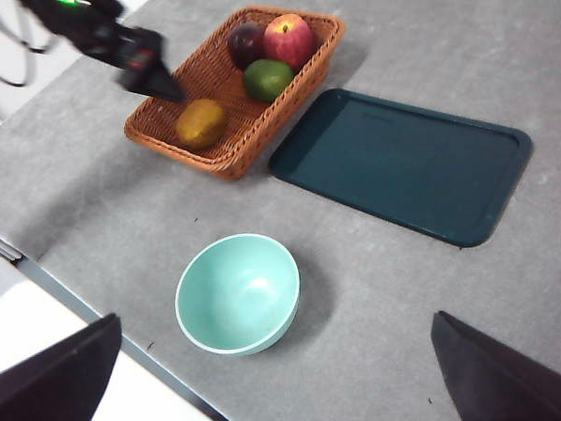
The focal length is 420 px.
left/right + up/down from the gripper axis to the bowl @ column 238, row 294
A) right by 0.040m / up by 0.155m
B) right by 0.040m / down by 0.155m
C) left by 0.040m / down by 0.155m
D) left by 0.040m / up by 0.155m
C) left by 0.040m / down by 0.155m
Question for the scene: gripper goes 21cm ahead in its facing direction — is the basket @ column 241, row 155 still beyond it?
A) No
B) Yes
B) Yes
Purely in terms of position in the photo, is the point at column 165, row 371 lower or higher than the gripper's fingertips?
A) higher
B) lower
B) lower
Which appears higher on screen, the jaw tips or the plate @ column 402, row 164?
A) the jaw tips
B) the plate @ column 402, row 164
B) the plate @ column 402, row 164
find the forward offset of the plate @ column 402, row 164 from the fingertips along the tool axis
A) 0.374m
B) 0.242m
A) 0.374m
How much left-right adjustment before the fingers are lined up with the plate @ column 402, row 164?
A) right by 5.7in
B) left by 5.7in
A) right by 5.7in
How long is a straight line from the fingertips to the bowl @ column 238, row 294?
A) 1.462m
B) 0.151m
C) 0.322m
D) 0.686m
C) 0.322m
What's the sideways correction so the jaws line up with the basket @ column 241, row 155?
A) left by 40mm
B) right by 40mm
A) left by 40mm
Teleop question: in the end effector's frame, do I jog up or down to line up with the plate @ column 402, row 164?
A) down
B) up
A) down
